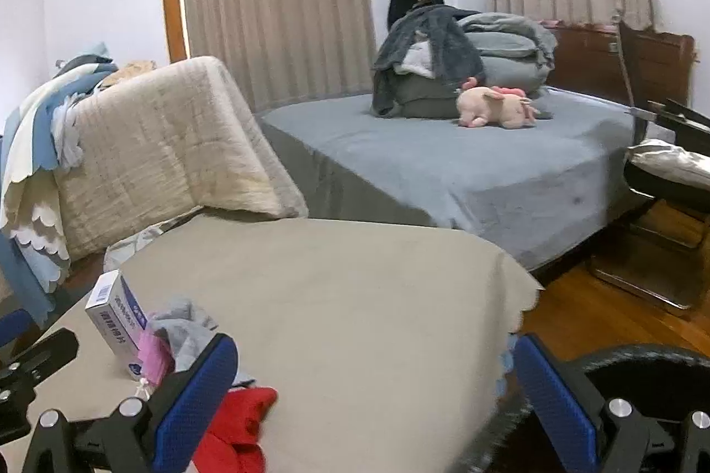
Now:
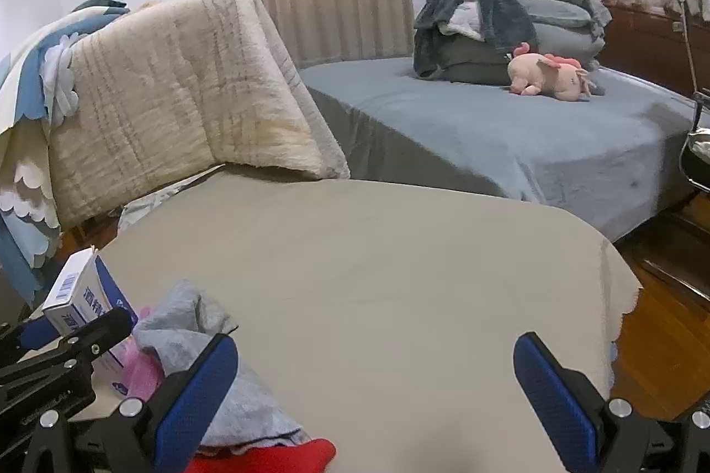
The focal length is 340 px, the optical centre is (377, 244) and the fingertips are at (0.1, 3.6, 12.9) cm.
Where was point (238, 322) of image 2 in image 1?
[217, 323]
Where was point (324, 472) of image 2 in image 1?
[271, 409]
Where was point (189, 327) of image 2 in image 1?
[186, 319]
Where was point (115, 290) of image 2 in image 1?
[133, 300]
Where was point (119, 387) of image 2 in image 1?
[134, 368]
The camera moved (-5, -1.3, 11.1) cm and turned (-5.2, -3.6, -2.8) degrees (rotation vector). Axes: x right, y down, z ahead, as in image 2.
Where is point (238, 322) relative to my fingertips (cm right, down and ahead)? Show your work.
In image 1: (217, 323)
Lens distortion: too large to triangulate
Estimated depth ≈ 24.6 cm
Right of the camera ≈ -10.9 cm
Down from the camera ≈ 6.1 cm
Offset = (right, down, depth) − fingertips = (-10.9, 6.1, 24.6) − (0.1, 3.6, 12.9) = (-11.0, 2.5, 11.7) cm
Between the fingers? no
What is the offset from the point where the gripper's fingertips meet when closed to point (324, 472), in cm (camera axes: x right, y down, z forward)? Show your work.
In image 1: (271, 409)
Lens distortion: too large to triangulate
Estimated depth ≈ 15.2 cm
Right of the camera ≈ -2.8 cm
Down from the camera ≈ 12.4 cm
Offset = (right, down, depth) − fingertips = (-2.8, 12.4, 15.2) − (0.1, 3.6, 12.9) = (-2.9, 8.8, 2.3) cm
Between the fingers? no
